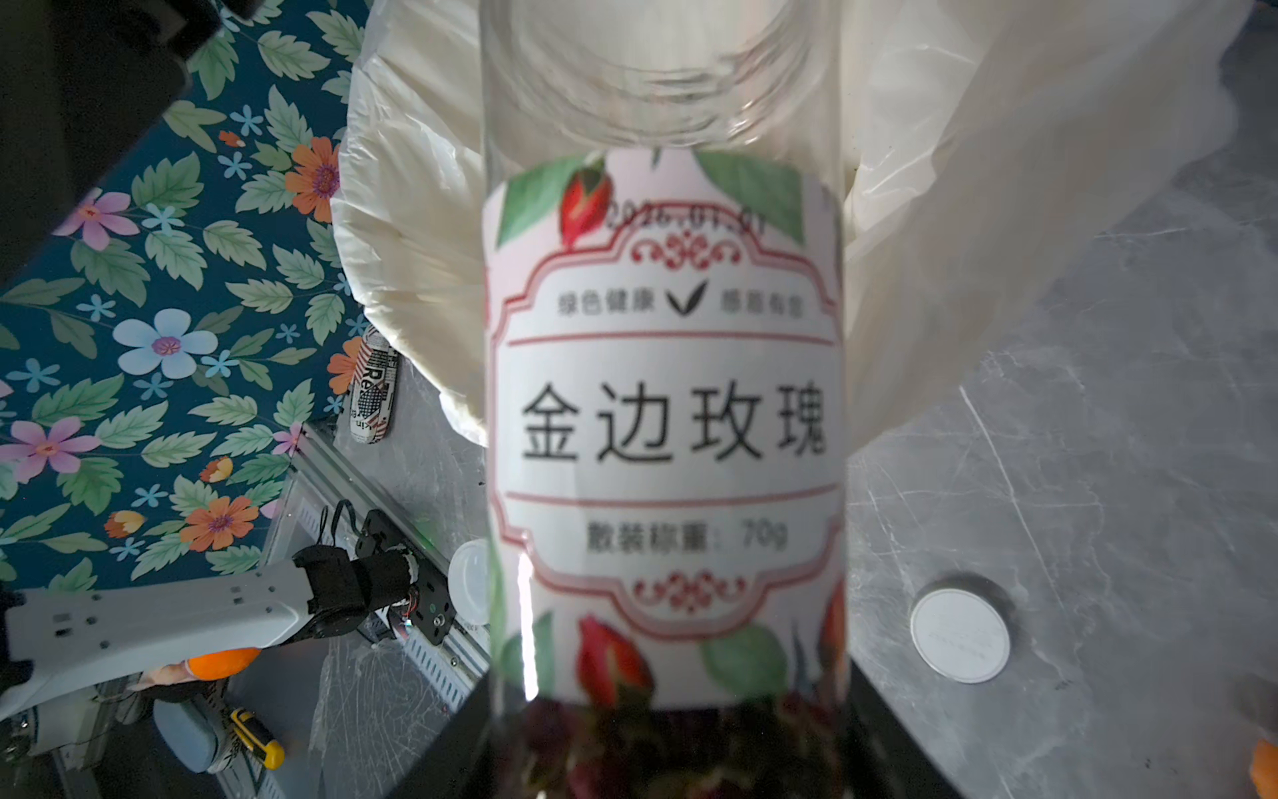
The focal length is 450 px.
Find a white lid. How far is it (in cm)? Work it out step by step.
Pixel: (960, 636)
Opposite edges: (929, 665), (991, 604)
Size in pixels = √((991 - 929)² + (665 - 604)²) = 87 px
Real size ≈ 6.4 cm
Depth = focal length × real size / size in pixels = 450 × 6.4 / 87 = 33.1 cm
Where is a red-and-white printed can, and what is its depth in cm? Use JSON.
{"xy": [379, 359], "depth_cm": 60.8}
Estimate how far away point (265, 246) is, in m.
0.590
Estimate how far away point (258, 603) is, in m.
0.437
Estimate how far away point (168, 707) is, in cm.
72.2
